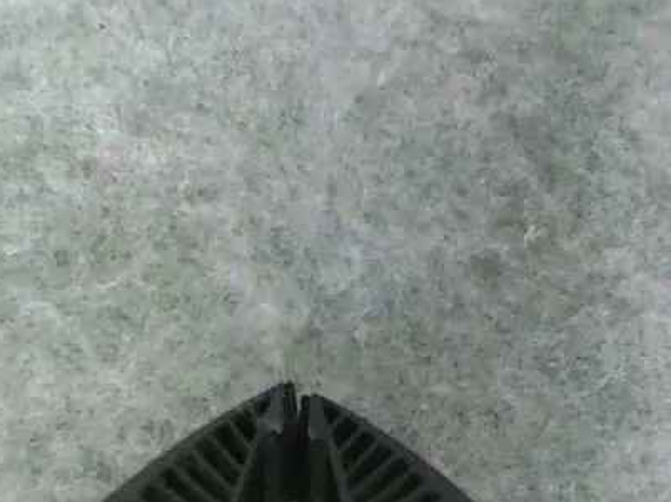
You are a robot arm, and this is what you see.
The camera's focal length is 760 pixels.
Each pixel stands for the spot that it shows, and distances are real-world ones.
Distance of point (x=473, y=267) relative to point (x=663, y=54)? Reply in plain English.

Looks like 55mm.

what depth is point (x=45, y=217) at
Reply in plain English.

133mm.

Say how far point (x=368, y=337) is from point (x=391, y=406). Reply in plain English.

roughly 13mm

Say the depth of point (x=473, y=267). Reply in plain English.

Approximately 137mm.

What distance is point (x=107, y=489) from the camera at? Reply in plain English.

That's 126mm.

Could you work out the distance between point (x=107, y=489) and point (x=476, y=417)? Reply in plain English.

Close to 65mm.

Could you estimate how far point (x=476, y=417) is from the camera? Reply in plain English.

It's about 133mm away.

